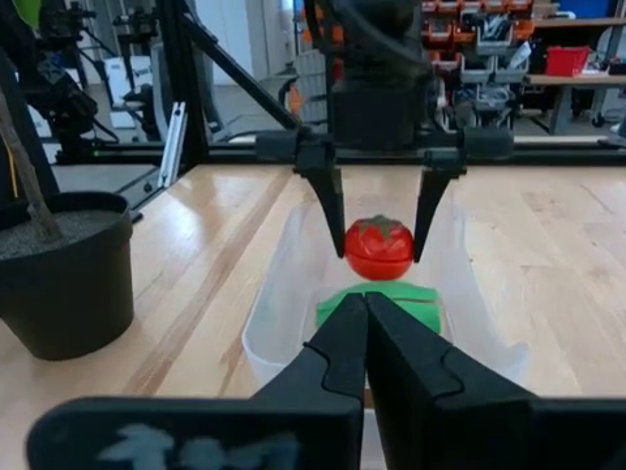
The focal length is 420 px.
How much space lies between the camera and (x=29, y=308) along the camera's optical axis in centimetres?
28.6

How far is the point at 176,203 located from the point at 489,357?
1.446ft

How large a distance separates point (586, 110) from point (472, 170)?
10.969 ft

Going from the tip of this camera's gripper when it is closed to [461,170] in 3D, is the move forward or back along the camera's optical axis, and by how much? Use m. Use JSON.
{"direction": "forward", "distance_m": 0.188}

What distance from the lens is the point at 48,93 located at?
68.4 centimetres

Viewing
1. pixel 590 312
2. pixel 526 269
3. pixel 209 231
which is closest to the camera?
pixel 590 312

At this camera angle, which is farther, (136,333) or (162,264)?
(162,264)

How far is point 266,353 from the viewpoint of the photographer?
0.31 metres

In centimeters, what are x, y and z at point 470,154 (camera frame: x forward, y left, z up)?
(29.0, -10.9, 5.6)

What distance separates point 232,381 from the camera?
0.29 meters

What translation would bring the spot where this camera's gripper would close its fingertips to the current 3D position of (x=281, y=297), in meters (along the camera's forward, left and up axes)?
(0.266, 0.041, -0.036)

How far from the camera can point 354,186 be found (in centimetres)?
58.9

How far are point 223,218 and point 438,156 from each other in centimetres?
30.3

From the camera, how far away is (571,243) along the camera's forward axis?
420 mm

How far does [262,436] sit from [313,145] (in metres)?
0.29

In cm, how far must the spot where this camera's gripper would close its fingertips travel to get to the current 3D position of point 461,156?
22.3

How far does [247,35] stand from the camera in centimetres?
459.5

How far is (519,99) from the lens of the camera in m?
1.86

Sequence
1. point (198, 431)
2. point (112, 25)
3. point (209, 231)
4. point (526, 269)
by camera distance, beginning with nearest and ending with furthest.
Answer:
1. point (198, 431)
2. point (526, 269)
3. point (209, 231)
4. point (112, 25)

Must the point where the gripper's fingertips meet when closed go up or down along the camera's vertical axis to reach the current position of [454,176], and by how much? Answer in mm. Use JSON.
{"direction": "up", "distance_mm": 61}

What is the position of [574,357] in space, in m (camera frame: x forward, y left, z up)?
(0.291, -0.184, -0.086)

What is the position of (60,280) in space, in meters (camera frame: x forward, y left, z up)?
(0.282, 0.168, -0.030)

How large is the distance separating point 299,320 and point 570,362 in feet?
0.66

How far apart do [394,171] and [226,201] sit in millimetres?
250

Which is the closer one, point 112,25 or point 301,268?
point 301,268

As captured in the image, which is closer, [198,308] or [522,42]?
[198,308]

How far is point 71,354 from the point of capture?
32.1 centimetres
